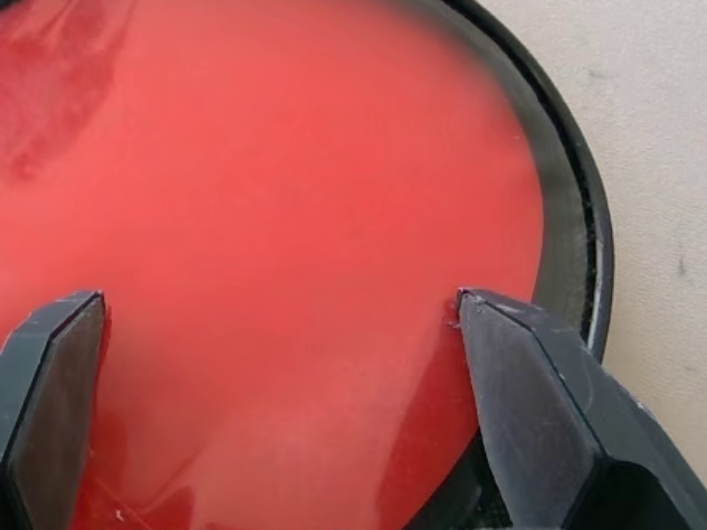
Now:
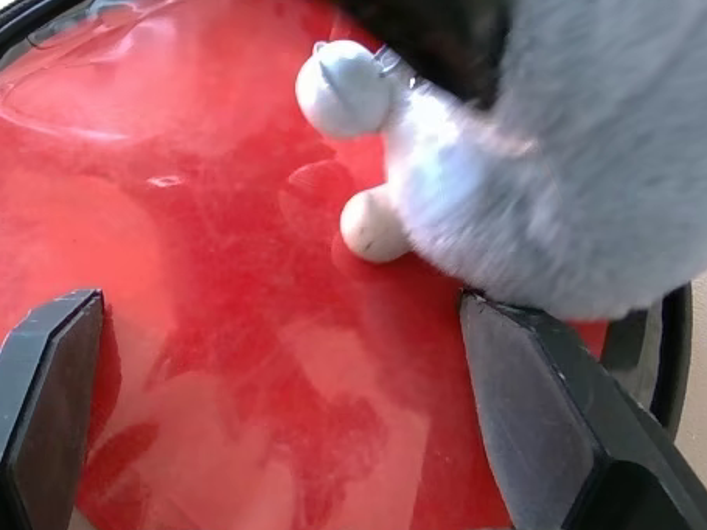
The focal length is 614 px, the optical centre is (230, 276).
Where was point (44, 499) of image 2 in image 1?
on the gripper
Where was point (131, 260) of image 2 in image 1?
[72, 258]
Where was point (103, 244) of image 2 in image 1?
[45, 242]
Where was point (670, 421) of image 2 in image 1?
hidden
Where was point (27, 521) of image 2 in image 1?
on the gripper
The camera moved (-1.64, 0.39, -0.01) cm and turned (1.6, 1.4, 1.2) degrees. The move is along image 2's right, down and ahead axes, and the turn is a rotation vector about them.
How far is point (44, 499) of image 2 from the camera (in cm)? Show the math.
Same point in image 1: it moves with the camera, so can't triangulate
Depth ≈ 8.3 cm
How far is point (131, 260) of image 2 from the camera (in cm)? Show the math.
Same point in image 1: (72, 258)
Lens distortion: small
With the camera's turn undone = (72, 258) rotated by (-1.6, -1.4, -1.2) degrees = (56, 279)
Disparity in x = 56 - 131 = -75 px
Pixels from centre = 56 - 230 = -174 px
Depth = (focal length · move right - pixels from centre · move ahead) / disparity = (614 · (-1.64) - (-174) · (-0.01)) / (-75) = (-1006.96 - 1.74) / (-75) = -1008.7 / (-75) = 13.4 cm
